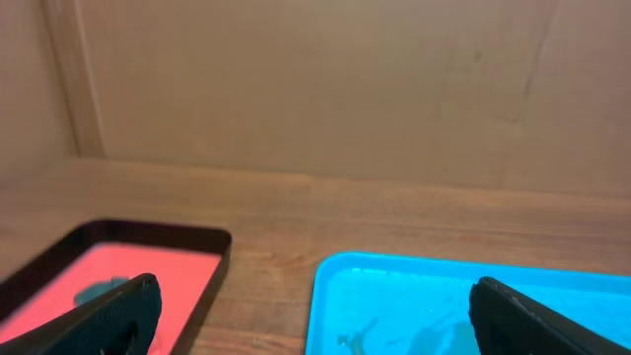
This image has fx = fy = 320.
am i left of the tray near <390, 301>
yep

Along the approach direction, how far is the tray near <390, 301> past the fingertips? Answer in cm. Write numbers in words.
eighteen centimetres

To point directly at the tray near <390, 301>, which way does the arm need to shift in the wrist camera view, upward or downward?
down

